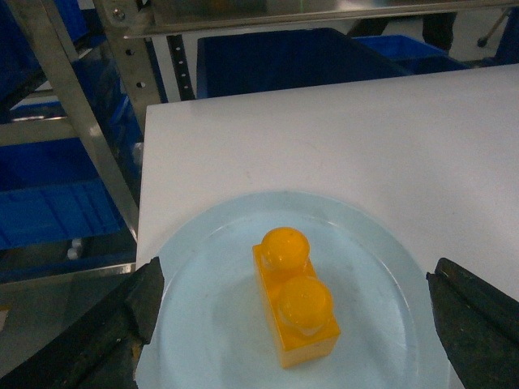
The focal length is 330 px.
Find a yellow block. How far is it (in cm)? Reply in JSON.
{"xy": [298, 301], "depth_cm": 15.1}
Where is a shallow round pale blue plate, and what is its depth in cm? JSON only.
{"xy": [212, 342], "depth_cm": 19.2}
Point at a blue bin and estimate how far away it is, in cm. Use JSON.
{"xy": [54, 198], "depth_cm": 72.5}
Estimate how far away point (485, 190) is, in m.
0.280
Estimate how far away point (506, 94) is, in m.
0.385
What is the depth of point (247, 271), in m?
0.224
